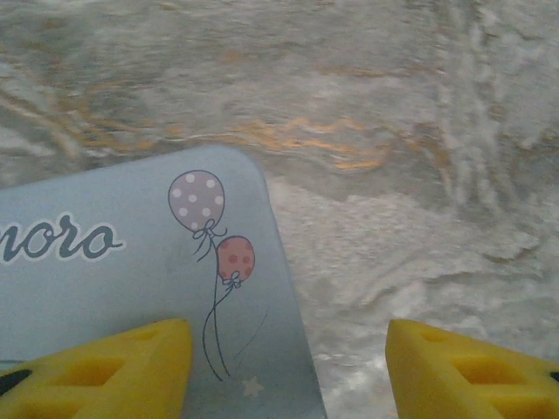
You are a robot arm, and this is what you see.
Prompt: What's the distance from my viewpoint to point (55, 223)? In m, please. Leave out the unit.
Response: 0.094

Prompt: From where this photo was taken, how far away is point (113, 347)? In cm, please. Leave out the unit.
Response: 7.4

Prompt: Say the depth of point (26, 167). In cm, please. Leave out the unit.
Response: 15.4

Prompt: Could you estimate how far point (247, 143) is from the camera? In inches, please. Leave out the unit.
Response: 6.9

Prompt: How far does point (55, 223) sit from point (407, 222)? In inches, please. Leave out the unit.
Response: 6.4

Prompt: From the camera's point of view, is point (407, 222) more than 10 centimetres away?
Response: yes

